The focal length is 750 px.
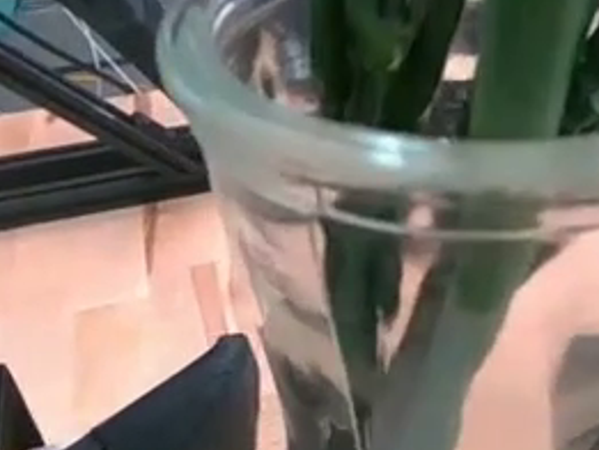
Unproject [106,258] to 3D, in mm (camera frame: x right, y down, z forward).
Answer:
(-128, 23, 514)

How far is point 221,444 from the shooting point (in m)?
0.084

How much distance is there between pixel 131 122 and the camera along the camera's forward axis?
21.13 inches

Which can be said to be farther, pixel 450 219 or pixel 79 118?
pixel 79 118

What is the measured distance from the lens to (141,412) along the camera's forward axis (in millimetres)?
81

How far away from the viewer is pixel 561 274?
6.0 cm

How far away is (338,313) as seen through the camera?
6.7 centimetres

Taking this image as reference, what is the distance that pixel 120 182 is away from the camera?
56.2 cm

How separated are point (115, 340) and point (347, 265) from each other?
0.408 metres

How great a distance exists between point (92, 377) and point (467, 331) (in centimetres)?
39.5

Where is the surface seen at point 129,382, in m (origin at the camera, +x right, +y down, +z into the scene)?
(-0.094, 0.088, 0.424)

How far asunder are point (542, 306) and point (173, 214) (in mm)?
500

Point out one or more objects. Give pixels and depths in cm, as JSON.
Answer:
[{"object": "vase", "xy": [480, 320], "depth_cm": 6.2}]

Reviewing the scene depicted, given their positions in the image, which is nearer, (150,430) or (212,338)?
(150,430)

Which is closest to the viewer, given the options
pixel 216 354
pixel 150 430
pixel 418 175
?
pixel 418 175

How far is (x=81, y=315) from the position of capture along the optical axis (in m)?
0.469

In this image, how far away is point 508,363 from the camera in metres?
0.066

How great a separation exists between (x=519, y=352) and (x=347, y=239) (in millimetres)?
19
